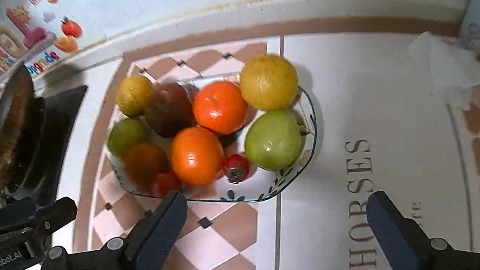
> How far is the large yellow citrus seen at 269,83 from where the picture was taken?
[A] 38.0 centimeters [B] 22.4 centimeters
B
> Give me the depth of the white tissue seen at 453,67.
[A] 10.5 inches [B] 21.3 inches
A
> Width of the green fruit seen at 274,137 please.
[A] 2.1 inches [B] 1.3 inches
A
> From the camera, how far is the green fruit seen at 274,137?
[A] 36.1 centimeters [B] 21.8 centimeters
B
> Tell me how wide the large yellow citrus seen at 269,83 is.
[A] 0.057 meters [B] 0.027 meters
A
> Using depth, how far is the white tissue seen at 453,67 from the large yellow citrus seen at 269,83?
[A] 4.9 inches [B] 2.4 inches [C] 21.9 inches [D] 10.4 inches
D
